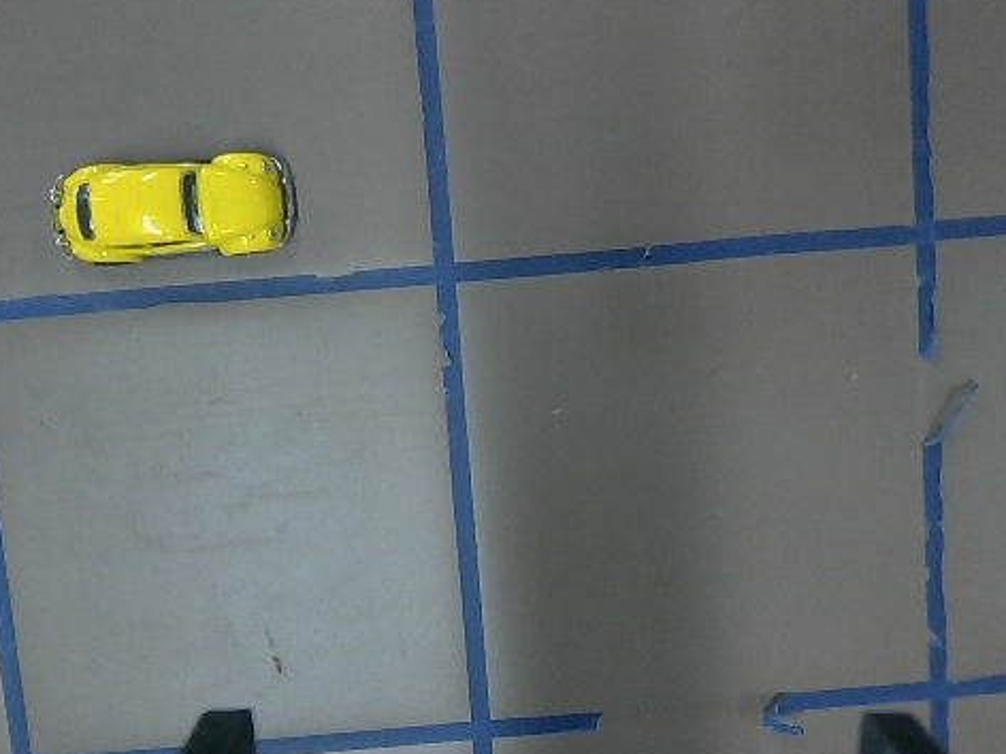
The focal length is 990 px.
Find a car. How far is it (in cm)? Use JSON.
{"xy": [233, 205], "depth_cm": 45.9}
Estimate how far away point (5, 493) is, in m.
0.50
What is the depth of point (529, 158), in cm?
48.8
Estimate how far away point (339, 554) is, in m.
0.51
